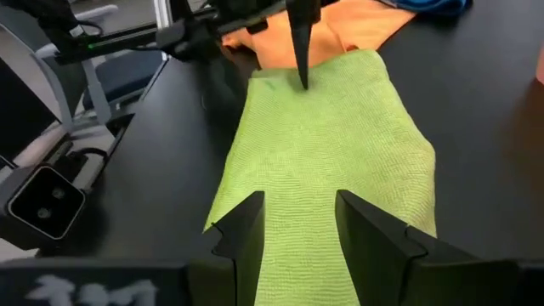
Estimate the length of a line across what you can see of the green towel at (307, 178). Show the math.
Actual size ≈ 14.1 cm
Edges: (222, 179), (433, 177)
Size in the image = √((433 - 222)² + (179 - 177)²) = 211 px
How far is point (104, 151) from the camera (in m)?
0.273
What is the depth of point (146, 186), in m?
0.225
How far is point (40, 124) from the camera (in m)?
2.061
